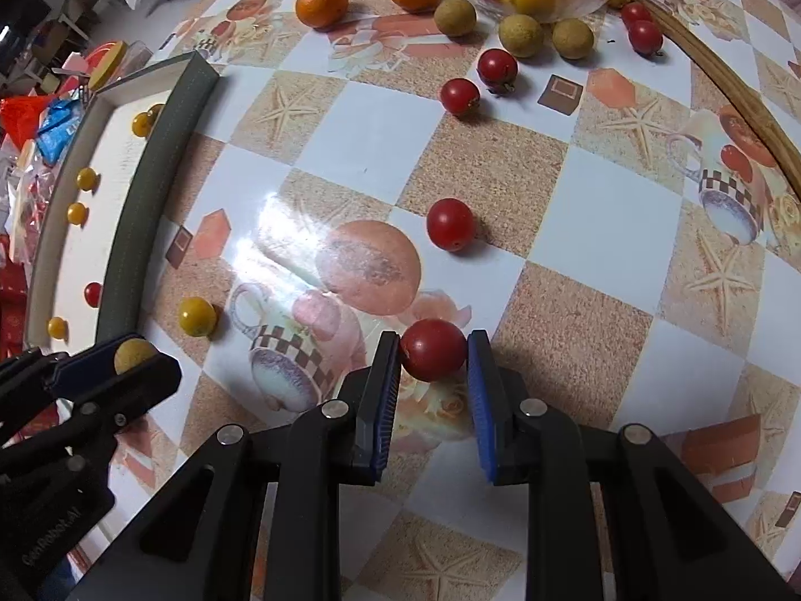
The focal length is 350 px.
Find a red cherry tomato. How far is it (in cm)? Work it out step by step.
Position in the image: (433, 348)
Opposite edges: (428, 318), (439, 380)
Size in pixels = sqrt((439 - 428)**2 + (380 - 318)**2) = 63 px
Actual size ~ 2.2 cm
Depth = focal length * actual size / size in pixels = 350 * 2.2 / 63 = 12.2 cm
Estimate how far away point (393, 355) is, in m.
0.108
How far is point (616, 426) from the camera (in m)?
0.126
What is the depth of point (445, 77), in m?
0.180
